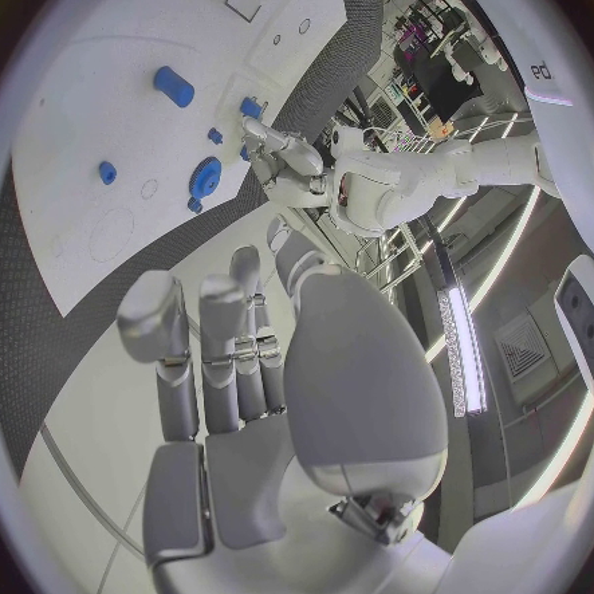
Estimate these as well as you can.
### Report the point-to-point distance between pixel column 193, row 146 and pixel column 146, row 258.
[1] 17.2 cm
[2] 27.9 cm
[1] 17.2 cm

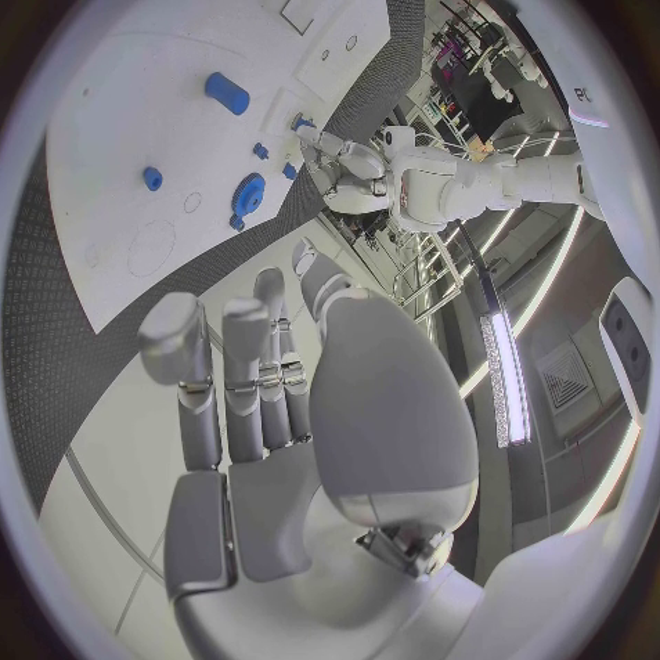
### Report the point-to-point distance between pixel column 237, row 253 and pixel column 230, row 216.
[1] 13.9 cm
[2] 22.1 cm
[1] 13.9 cm

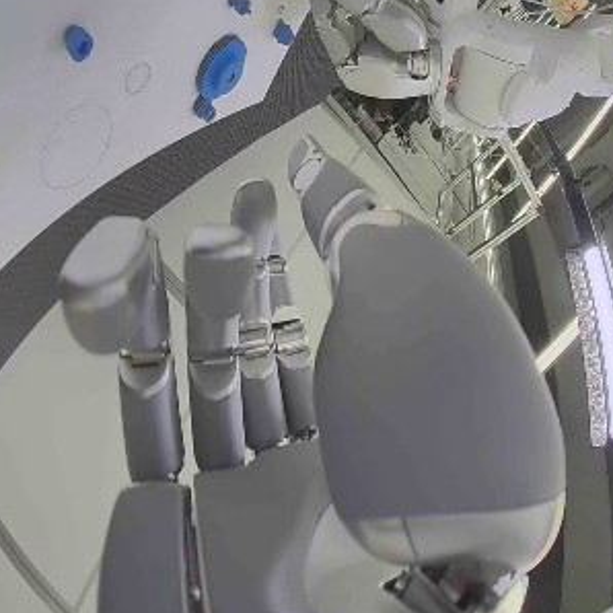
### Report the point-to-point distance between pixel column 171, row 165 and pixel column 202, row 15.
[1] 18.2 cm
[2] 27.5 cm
[1] 18.2 cm

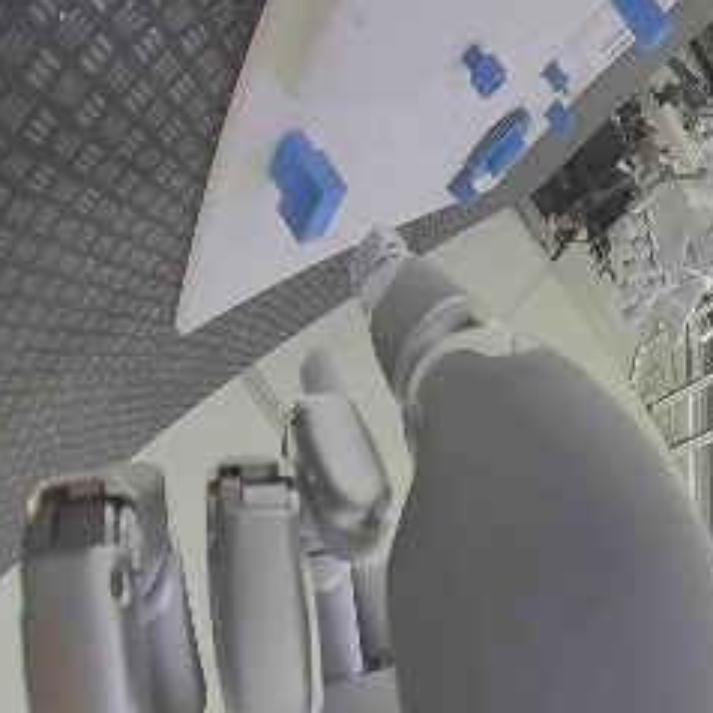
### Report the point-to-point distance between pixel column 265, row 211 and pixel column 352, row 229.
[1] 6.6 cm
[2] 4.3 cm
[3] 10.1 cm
[3] 10.1 cm

